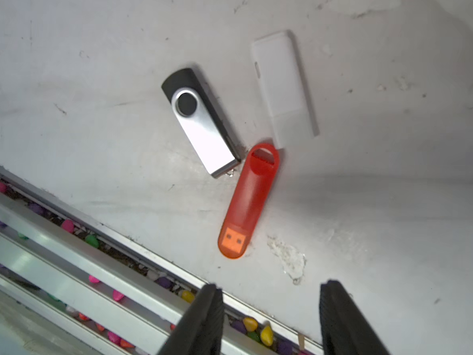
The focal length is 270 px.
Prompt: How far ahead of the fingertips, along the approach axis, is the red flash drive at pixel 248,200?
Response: 5.2 centimeters.

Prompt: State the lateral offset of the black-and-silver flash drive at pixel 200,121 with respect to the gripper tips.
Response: 3.6 centimeters to the left.

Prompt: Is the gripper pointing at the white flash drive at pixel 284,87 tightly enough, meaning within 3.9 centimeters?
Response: No.

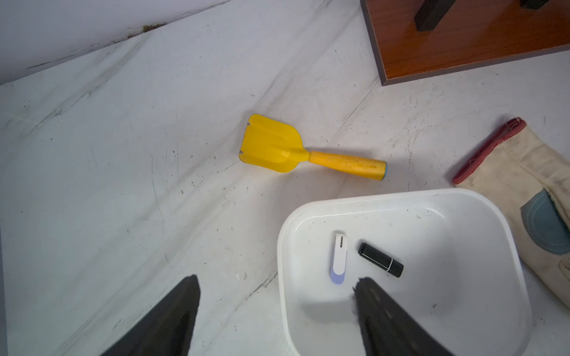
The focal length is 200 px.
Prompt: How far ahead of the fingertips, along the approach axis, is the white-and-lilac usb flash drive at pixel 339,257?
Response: 13.0 centimeters.

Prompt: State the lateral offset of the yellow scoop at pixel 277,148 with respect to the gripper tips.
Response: 0.5 centimeters to the left.

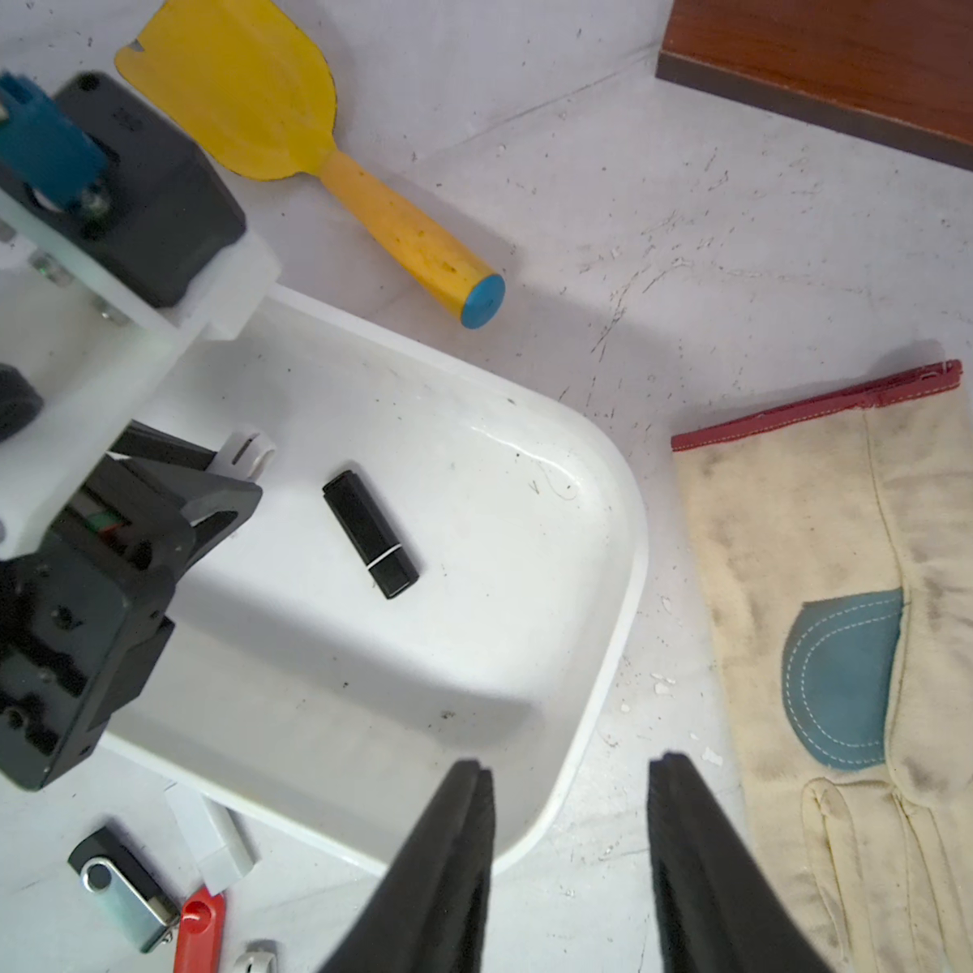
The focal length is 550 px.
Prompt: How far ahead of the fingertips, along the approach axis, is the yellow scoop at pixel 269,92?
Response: 23.9 centimeters.

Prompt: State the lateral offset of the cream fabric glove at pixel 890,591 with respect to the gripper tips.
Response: 13.9 centimeters to the right.

